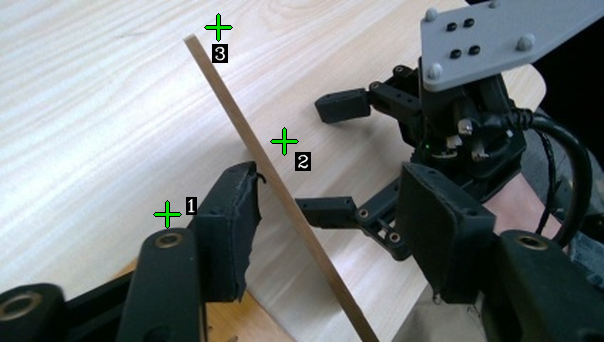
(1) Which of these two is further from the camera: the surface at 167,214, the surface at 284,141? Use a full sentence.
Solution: Seen from the camera, of the surface at 167,214 and the surface at 284,141 the further one is the surface at 284,141.
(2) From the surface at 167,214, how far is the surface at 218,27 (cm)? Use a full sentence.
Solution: The distance from the surface at 167,214 to the surface at 218,27 is 16.2 centimeters.
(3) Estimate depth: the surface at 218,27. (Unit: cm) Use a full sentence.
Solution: The depth of the surface at 218,27 is 26.2 centimeters.
